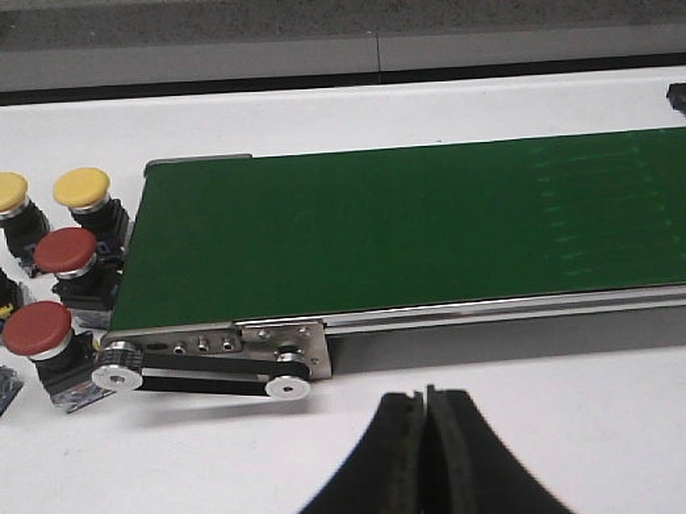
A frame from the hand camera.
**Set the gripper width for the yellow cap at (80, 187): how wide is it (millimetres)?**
37 millimetres

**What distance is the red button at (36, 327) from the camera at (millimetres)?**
381 millimetres

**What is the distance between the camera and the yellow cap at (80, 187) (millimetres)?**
456 millimetres

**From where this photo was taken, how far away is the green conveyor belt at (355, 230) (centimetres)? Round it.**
43 centimetres

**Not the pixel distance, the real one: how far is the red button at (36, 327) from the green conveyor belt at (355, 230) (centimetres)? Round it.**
20 centimetres

